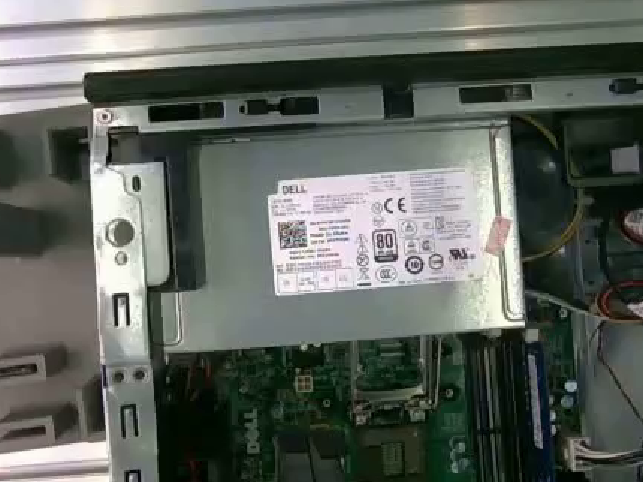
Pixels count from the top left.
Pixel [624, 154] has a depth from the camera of 0.24 m.
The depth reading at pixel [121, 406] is 0.20 m.
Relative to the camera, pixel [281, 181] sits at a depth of 0.22 m.
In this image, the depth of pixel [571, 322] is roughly 0.38 m.
